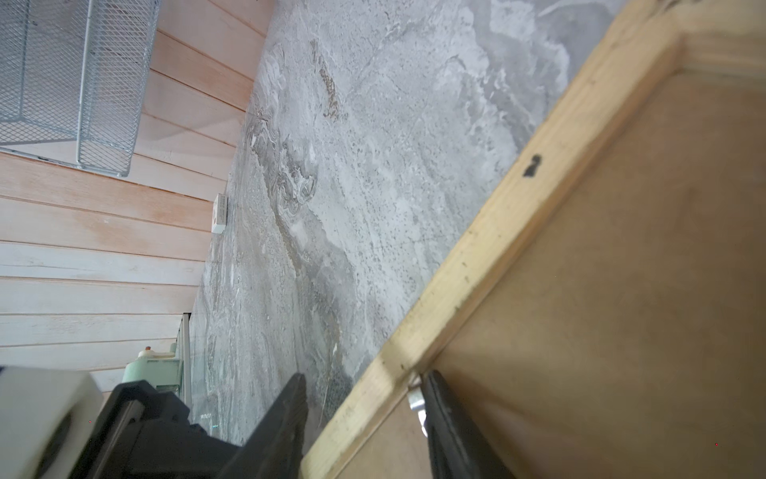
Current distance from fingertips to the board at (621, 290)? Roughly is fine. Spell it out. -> eighty millimetres
